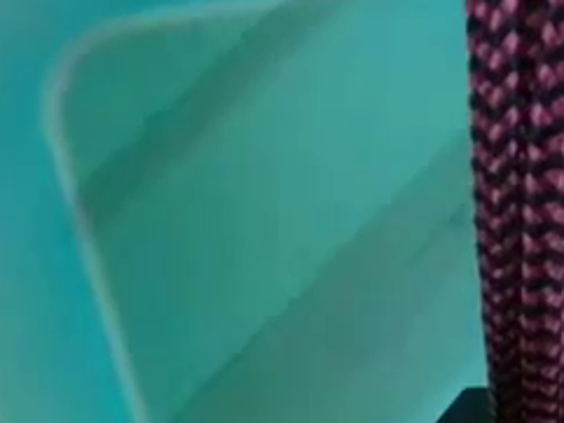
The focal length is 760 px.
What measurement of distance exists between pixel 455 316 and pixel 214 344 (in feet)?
0.174

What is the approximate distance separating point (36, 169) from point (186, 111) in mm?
30

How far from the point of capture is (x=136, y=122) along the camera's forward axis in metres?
0.158

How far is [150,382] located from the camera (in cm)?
16.1

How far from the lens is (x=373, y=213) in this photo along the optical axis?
16.4 centimetres

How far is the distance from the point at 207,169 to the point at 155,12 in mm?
31

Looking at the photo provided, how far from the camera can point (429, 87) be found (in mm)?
164

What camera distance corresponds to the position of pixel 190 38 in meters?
0.159

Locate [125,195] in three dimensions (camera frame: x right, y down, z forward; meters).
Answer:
(-0.030, -0.003, 0.158)

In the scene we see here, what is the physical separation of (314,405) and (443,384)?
30 millimetres

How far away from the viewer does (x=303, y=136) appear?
162mm

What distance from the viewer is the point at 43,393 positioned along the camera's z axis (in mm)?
158

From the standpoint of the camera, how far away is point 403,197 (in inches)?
6.46

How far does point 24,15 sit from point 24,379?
0.069 meters

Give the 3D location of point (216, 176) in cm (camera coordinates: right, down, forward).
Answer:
(-1.2, -0.7, 16.0)

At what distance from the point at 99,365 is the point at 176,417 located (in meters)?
0.019

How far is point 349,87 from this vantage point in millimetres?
162

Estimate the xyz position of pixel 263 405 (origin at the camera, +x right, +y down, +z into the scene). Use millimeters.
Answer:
(-4, 42, 164)
